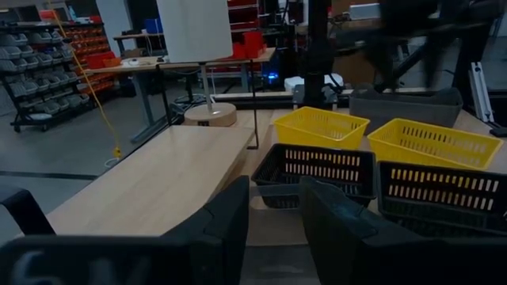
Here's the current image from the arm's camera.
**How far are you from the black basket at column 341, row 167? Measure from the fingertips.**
approx. 32.0 cm

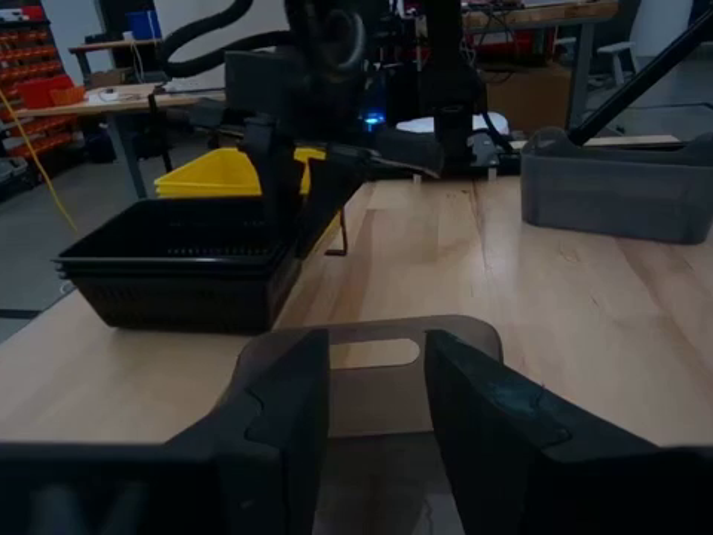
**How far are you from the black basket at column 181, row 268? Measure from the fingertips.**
approx. 24.4 cm

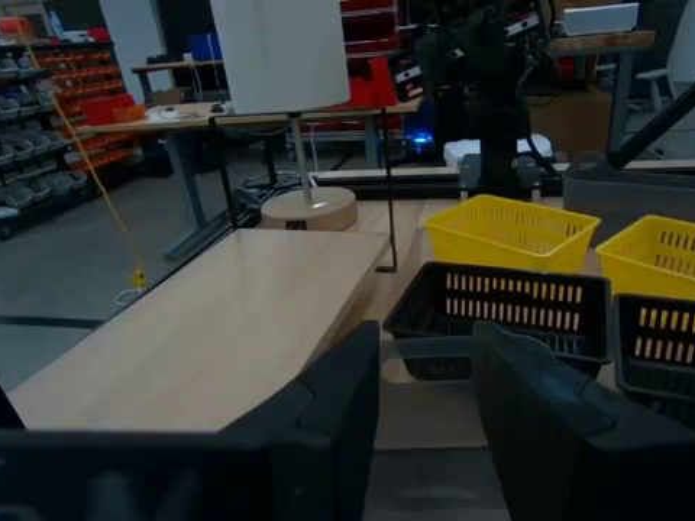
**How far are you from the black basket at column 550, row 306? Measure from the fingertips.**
approx. 32.0 cm

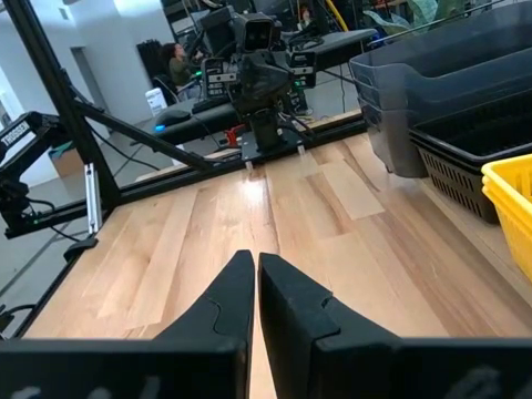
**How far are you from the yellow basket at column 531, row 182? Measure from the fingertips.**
approx. 22.4 cm

